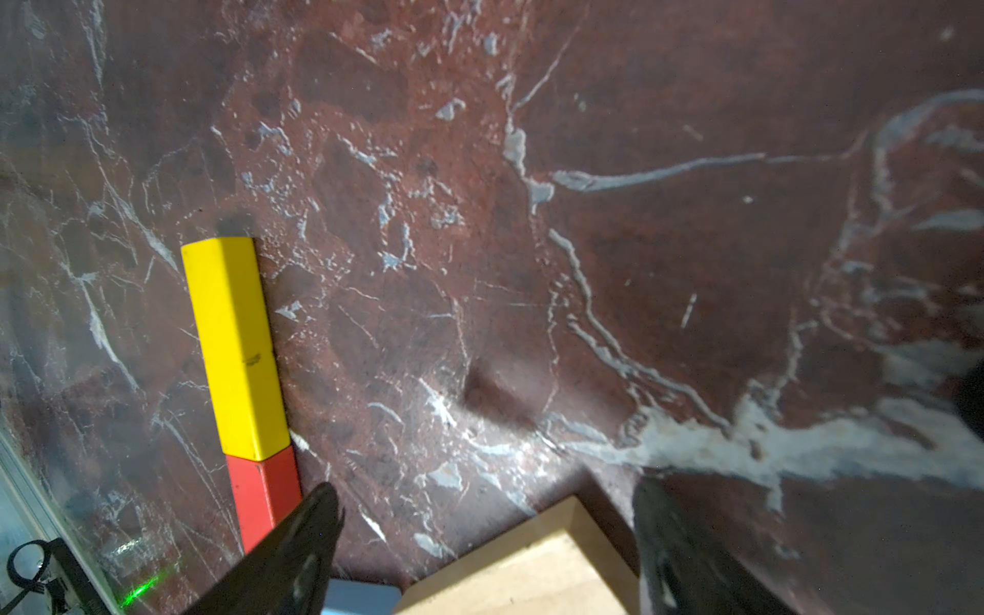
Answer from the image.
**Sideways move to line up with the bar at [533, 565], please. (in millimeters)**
My estimate is 14 mm right.

